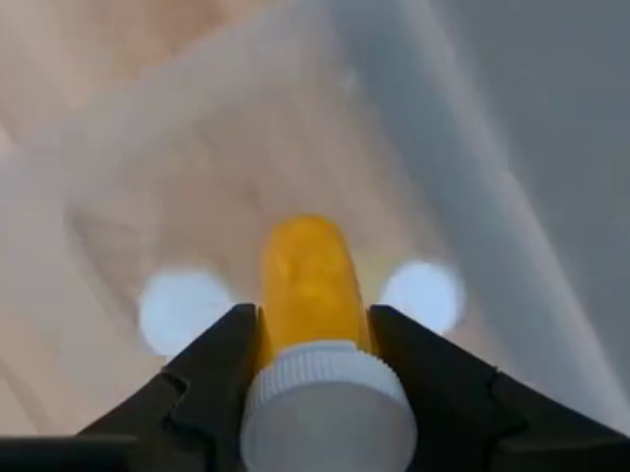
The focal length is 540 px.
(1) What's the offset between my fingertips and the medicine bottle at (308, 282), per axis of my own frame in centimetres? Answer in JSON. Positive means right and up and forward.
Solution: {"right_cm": 0, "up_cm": 1, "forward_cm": 0}
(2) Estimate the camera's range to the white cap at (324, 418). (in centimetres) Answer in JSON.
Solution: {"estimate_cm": 8}
